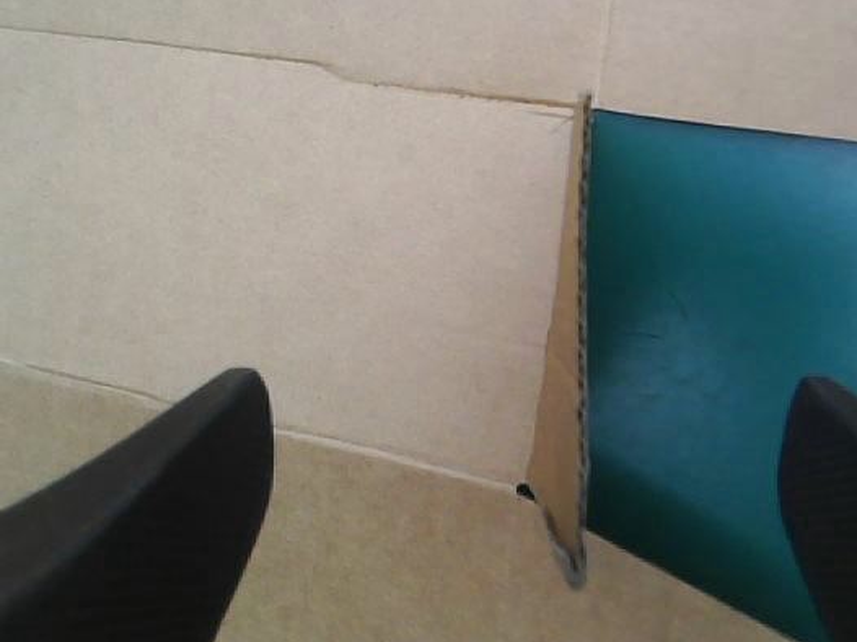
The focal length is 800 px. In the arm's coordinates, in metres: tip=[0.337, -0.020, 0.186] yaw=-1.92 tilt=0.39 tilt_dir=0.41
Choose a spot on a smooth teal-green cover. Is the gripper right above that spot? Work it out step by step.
Smooth teal-green cover: at (761, 259)
Where the gripper would land: (625, 304)
Gap right in the image ≈ 0.035 m
Gap up in the image ≈ 0.015 m
Image right, in the arm's axes = (cos(yaw), sin(yaw)) = (cos(-1.92), sin(-1.92)) = (-0.342, -0.940)
Image up, in the arm's axes = (-sin(yaw), cos(yaw)) = (0.940, -0.342)
Move = gap right × image right + gap up × image up = 0.035 × (-0.342, -0.940) + 0.015 × (0.940, -0.342) = (0.002, -0.038) m
New position = tip + move = (0.337, -0.020) + (0.002, -0.038) = (0.339, -0.058) m
Length of the move = √(0.002² + (-0.038)²) = 0.038 m
Lined up (within 0.02 m)? 0.038 ≥ 0.02, so no
